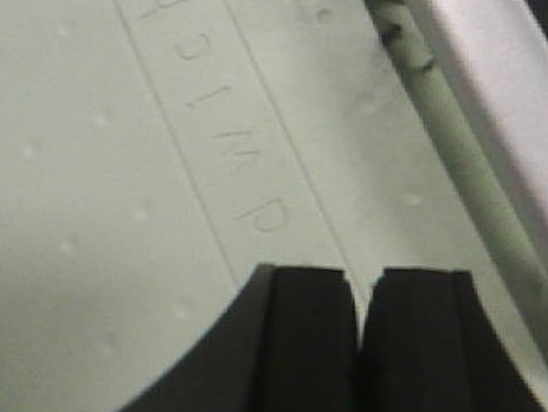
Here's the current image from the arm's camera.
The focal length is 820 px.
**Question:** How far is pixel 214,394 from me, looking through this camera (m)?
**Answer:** Estimated at 0.087 meters.

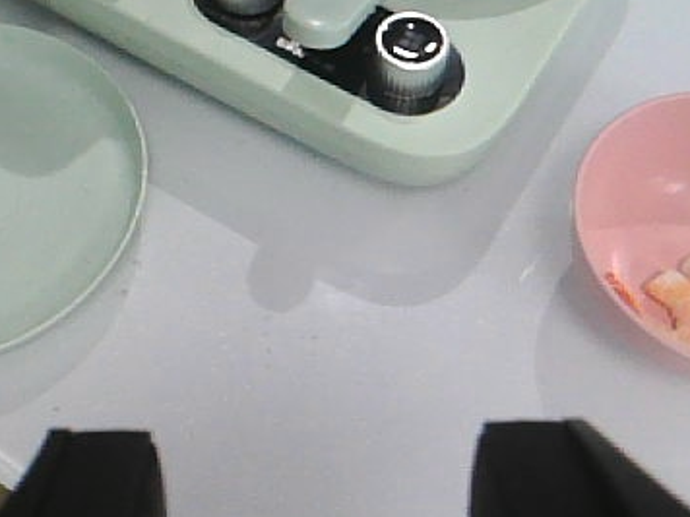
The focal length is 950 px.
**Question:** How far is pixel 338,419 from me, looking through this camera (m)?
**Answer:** Estimated at 0.405 meters.

